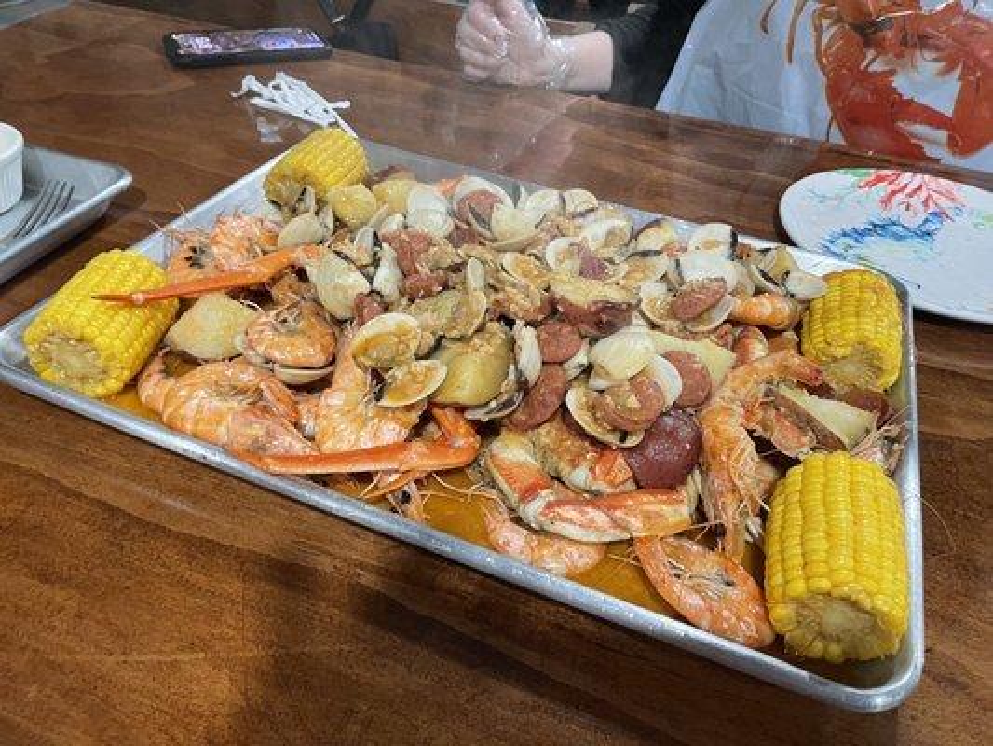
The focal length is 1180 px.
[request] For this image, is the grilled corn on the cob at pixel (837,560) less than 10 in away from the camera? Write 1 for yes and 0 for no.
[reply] 0
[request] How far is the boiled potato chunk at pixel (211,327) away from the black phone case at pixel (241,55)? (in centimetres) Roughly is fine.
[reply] 39 cm.
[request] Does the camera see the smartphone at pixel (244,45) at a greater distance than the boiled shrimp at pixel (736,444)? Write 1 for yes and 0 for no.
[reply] 1
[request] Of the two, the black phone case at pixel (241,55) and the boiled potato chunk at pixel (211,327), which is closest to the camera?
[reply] The boiled potato chunk.
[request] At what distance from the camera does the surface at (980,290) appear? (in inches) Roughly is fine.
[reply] 27 in.
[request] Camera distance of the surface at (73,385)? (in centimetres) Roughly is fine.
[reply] 58 cm.
